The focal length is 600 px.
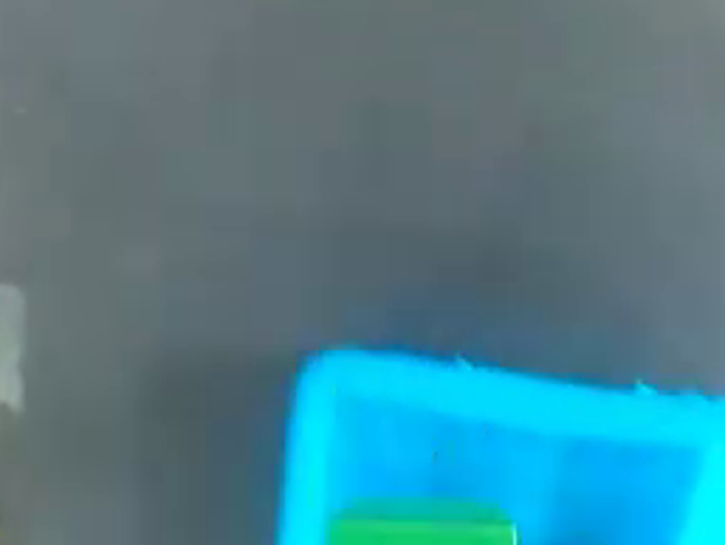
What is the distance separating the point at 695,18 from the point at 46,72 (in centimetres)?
28.7

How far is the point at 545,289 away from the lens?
218mm

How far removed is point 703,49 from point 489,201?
116mm

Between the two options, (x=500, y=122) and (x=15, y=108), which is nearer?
(x=500, y=122)

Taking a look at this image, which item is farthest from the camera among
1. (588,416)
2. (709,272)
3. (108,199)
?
(108,199)

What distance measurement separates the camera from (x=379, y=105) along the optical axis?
0.735ft

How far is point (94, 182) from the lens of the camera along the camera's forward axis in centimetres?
23.9

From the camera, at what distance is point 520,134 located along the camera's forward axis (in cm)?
21.8

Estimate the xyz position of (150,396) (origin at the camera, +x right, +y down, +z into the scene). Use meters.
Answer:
(-0.090, 0.049, 0.236)

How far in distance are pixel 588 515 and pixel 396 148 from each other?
0.164 m

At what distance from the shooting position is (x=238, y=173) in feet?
0.757

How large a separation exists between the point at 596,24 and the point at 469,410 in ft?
0.543

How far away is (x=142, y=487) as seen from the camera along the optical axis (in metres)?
0.237

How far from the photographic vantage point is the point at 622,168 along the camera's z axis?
21.4 cm

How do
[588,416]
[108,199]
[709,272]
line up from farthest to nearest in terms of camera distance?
[108,199]
[709,272]
[588,416]

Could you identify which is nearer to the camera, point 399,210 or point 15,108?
point 399,210

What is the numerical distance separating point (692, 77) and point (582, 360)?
127 mm

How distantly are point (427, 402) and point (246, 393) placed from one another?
102 millimetres

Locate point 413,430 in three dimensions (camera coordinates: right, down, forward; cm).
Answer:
(1.9, 6.0, 22.0)

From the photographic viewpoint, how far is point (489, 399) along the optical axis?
14.9 cm

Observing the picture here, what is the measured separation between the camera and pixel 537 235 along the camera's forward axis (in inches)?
8.58

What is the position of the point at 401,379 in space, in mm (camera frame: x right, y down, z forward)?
(10, 27, 151)
